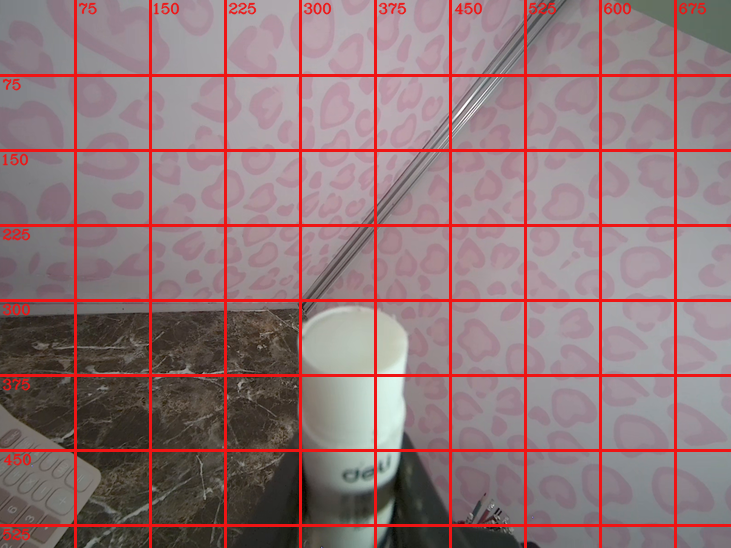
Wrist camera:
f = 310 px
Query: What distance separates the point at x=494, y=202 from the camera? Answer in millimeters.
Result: About 708 mm.
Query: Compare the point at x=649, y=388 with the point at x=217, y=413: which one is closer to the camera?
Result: The point at x=217, y=413.
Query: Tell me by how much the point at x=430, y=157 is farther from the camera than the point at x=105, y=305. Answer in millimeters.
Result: About 274 mm.
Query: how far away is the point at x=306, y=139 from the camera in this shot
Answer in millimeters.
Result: About 539 mm.
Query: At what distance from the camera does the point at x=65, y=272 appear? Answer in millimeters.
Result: About 425 mm.
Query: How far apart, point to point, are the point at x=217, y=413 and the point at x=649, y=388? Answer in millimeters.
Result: About 746 mm.
